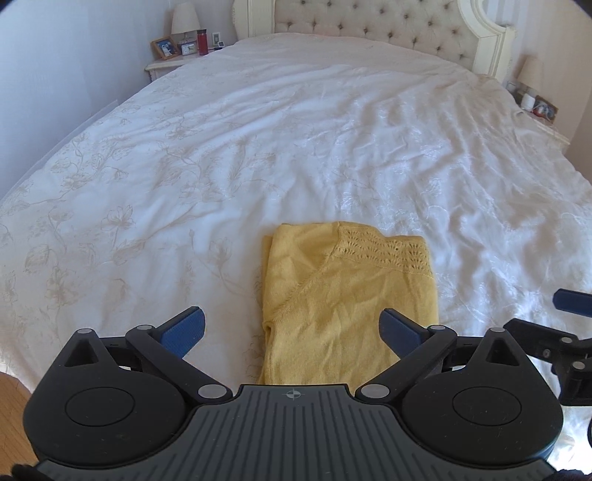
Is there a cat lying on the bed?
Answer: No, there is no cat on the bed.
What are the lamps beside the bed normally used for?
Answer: They are used to give light near the bed.
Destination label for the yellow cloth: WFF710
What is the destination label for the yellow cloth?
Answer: WFF710
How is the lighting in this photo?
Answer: Bright and fairly even
Of the nightstand at pixel x=166, y=64 and the white bedspread at pixel x=258, y=147, which has the smaller depth? Answer in JSON.
Answer: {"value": "white bedspread"}
